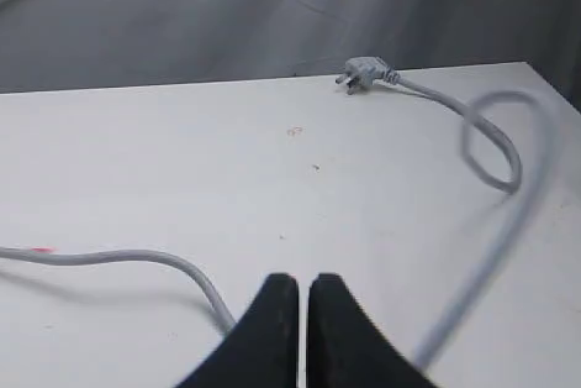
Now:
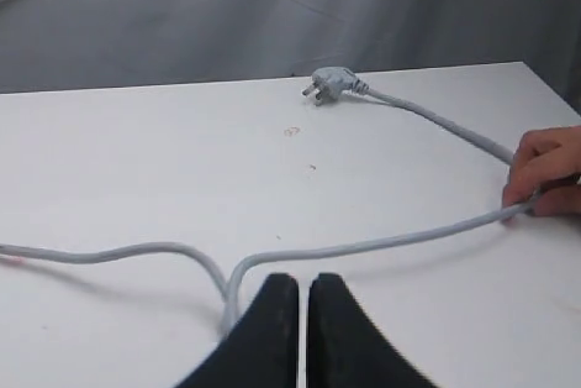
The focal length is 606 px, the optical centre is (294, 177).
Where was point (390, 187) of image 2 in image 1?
[392, 187]
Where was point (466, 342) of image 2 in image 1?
[469, 343]
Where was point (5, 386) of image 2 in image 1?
[7, 385]
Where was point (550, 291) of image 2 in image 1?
[554, 291]
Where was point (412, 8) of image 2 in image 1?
[415, 8]
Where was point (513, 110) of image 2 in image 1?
[516, 110]
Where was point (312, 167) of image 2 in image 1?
[314, 167]
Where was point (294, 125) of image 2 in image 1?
[296, 125]
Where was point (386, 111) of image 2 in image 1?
[389, 112]
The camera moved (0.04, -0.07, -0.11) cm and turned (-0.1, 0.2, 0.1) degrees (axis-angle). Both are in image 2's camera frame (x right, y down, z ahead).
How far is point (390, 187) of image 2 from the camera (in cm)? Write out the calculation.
Same point in image 1: (392, 187)
Lens distortion: small
Without the rotation = (392, 187) rotated by (0.1, -0.2, -0.1) degrees = (390, 186)
Parallax in y = 186 - 187 = -1 px, too small to triangulate
Depth by eye: about 48.8 cm
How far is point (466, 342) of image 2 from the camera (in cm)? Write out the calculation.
Same point in image 1: (469, 343)
Lens distortion: small
Without the rotation = (469, 343) rotated by (0.1, -0.2, -0.1) degrees = (467, 341)
Parallax in x = 467 - 466 = 1 px, too small to triangulate
Depth by eye: about 35.0 cm
